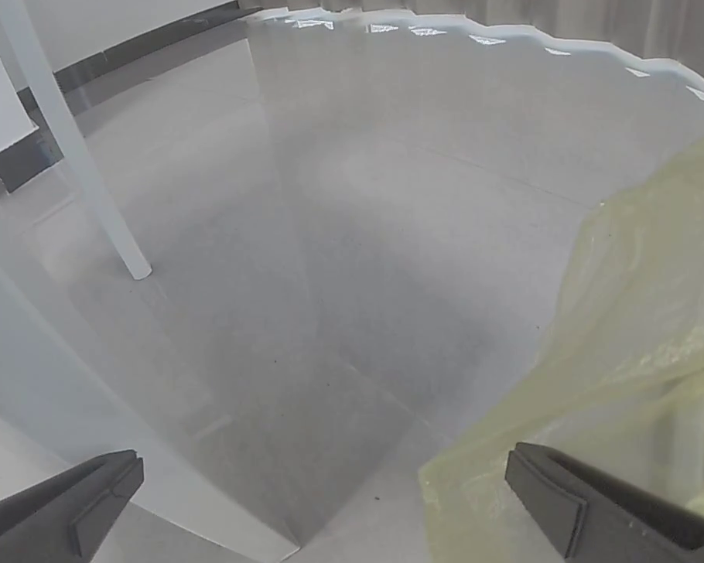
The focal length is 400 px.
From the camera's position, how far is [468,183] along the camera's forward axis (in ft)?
1.83

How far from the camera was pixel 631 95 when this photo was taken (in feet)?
2.41

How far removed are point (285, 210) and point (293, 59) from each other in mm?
744

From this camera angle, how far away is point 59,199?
2.176 feet

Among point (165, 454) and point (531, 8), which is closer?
point (165, 454)

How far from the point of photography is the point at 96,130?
89.5 cm

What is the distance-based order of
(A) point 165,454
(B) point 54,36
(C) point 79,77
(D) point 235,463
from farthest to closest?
1. (C) point 79,77
2. (B) point 54,36
3. (D) point 235,463
4. (A) point 165,454

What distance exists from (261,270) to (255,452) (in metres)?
0.22

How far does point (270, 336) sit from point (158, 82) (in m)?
1.12

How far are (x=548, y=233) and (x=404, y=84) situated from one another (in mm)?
536

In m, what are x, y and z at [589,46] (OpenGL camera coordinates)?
(0.684, 0.645, -0.934)

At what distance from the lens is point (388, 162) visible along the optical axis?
612mm

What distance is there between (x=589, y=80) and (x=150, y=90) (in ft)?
3.95

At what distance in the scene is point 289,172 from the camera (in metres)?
0.62

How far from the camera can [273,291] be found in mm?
451

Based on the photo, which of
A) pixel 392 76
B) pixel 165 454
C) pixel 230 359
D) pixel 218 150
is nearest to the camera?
pixel 165 454

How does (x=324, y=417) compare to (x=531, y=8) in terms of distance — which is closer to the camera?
(x=324, y=417)

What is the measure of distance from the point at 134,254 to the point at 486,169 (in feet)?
1.67

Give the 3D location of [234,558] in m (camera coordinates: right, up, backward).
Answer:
(-0.086, -0.215, -0.265)

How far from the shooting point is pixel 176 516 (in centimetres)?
14.1

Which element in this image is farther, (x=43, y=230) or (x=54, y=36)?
(x=54, y=36)

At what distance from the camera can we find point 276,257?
0.49 metres

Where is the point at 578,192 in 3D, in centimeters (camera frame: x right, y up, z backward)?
(32.3, 12.2, -52.4)
